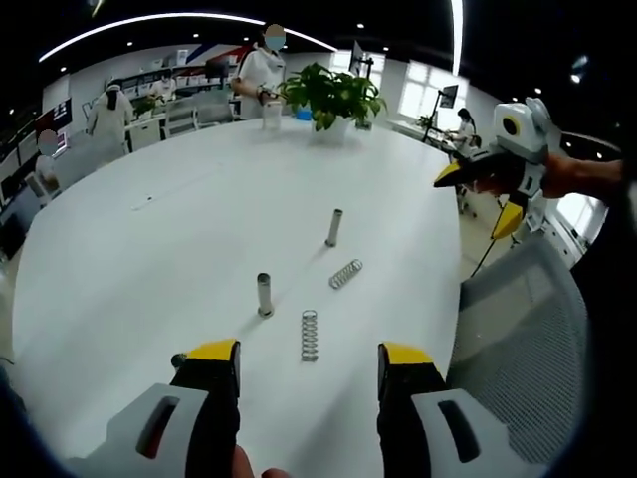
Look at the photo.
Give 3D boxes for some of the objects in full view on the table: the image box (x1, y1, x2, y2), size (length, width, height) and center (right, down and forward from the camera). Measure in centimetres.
metal cylinder: [257, 273, 274, 318]; [1.3, 0.9, 5.7]; [-5.0, 5.7, 18.9] cm

